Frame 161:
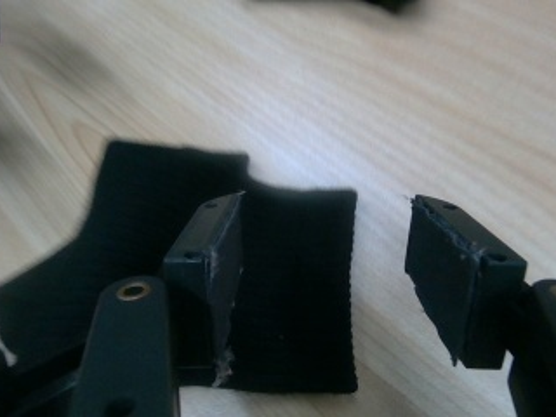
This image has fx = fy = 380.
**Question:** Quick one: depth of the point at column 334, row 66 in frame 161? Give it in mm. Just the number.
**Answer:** 187

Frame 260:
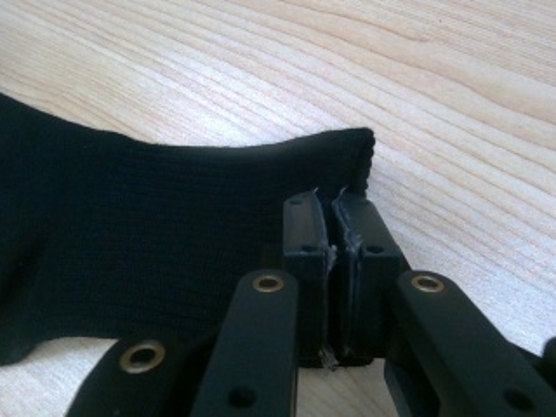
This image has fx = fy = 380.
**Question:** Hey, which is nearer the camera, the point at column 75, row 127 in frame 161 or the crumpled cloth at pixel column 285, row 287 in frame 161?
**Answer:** crumpled cloth at pixel column 285, row 287 in frame 161

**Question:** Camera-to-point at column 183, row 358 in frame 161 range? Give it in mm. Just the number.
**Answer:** 74

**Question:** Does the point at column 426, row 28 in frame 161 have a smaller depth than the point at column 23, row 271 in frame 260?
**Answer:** nope

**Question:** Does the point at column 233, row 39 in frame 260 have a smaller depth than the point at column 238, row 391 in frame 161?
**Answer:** nope

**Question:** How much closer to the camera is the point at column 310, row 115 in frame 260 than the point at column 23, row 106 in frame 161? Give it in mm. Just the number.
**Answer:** 37

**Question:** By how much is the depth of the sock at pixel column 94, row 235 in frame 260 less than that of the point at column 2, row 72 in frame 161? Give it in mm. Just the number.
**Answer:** 84

